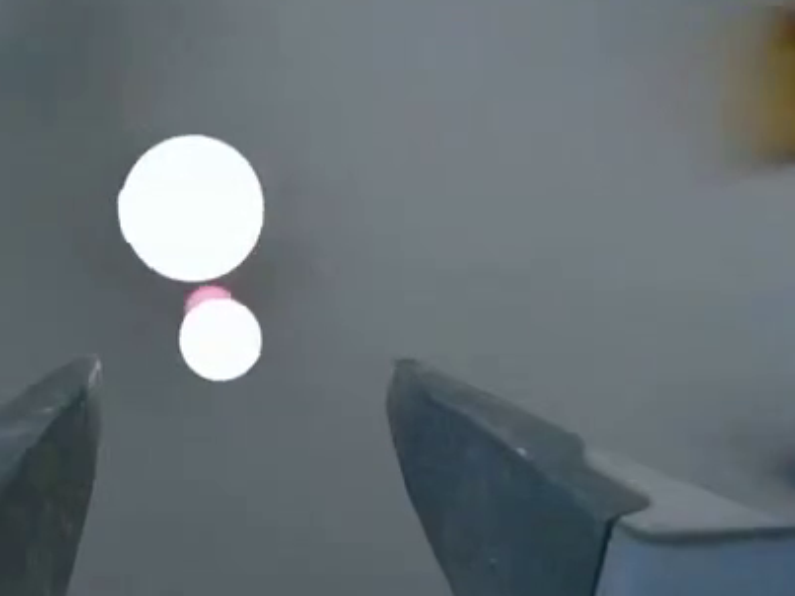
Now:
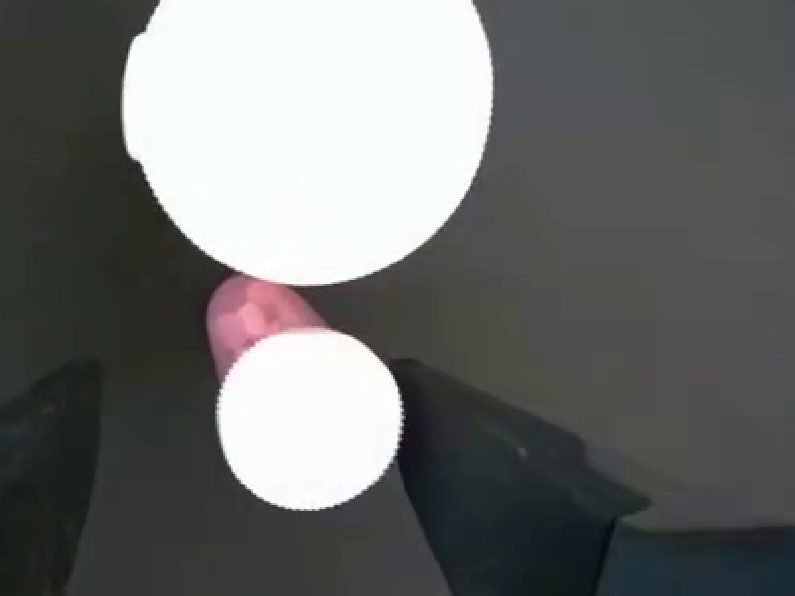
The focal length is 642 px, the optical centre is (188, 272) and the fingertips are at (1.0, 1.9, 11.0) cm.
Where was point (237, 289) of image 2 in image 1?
[193, 298]
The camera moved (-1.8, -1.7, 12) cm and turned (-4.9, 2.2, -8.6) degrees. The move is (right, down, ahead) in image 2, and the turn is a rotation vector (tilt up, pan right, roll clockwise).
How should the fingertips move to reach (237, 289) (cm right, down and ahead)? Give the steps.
Match in image 1: (193, 298)
Lens distortion: small
Corrected for the turn = (193, 298) rotated by (4.9, -2.2, 8.6) degrees = (169, 242)
Disparity in x = 169 - 237 = -68 px
Pixels from centre = 169 - 188 = -19 px
Depth = (focal length * move right - pixels from centre * move ahead) / disparity = (642 * (-1.8) - (-19) * 12) / (-68) = (-1155.6 - (-228)) / (-68) = -927.6 / (-68) = 13.6 cm
Right of the camera = (x - centre x) * depth / focal length = (237 - 188) * 13.6 / 642 = 1.0 cm
Down from the camera = (y - centre y) * depth / focal length = (289 - 272) * 13.6 / 642 = 0.4 cm
Offset = (right, down, depth) - fingertips = (1.0, 0.4, 13.6) - (1.0, 1.9, 11.0) = (0.0, -1.5, 2.6) cm
Between the fingers? no
